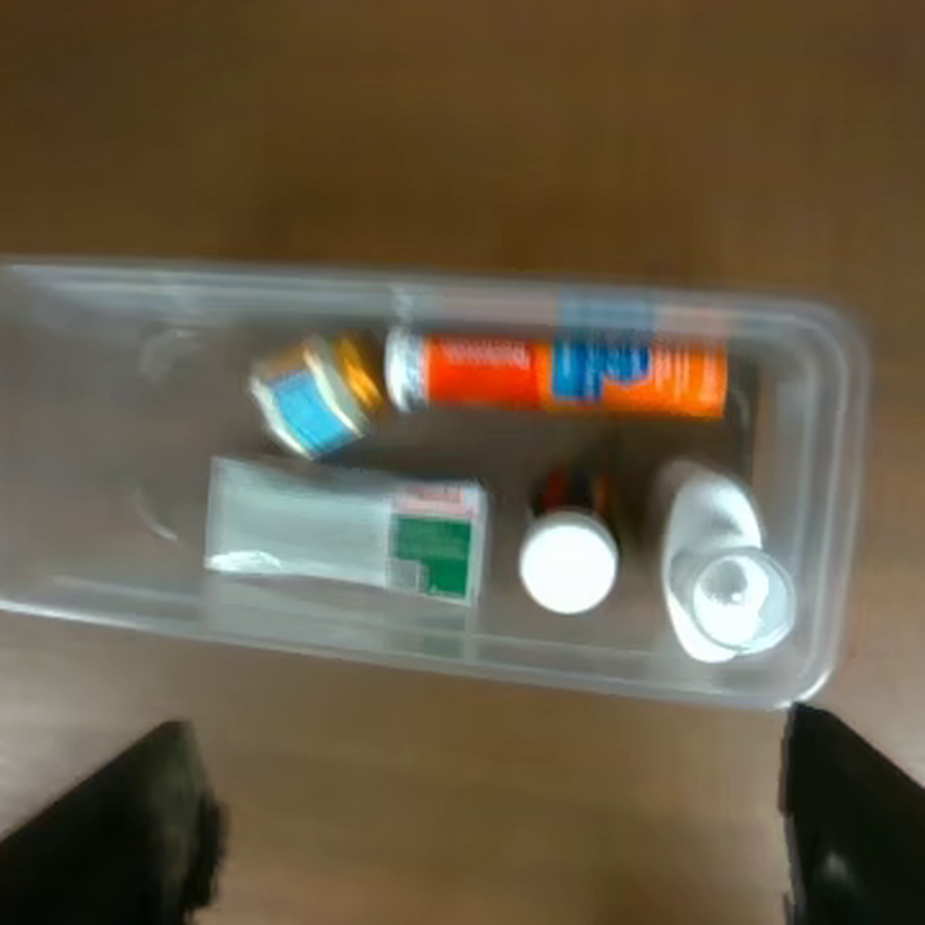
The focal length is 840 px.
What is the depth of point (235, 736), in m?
0.410
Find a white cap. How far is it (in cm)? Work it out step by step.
Position in the image: (571, 551)
Opposite edges: (569, 512), (569, 612)
Apparent size = 612 - 512 = 100 px
Real size ~ 3.2 cm
Depth = focal length * real size / apparent size = 840 * 3.2 / 100 = 26.9 cm
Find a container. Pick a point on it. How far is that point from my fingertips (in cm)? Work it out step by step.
Where the fingertips would meet: pixel (455, 765), depth ~ 9.5 cm
Container: pixel (109, 348), depth ~ 40.9 cm
Ahead = object depth - fingertip depth = 40.9 - 9.5 = 31.4 cm
Right of the fingertips ~ -17.1 cm
Down from the fingertips ~ -9.0 cm
Distance = sqrt(ahead**2 + right**2 + down**2) = sqrt(31.4**2 + (-17.1)**2 + (-9.0)**2) = 36.9 cm
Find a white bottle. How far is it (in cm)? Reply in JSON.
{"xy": [725, 581], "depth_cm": 24.7}
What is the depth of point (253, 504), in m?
0.364
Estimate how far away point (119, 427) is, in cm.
41.2
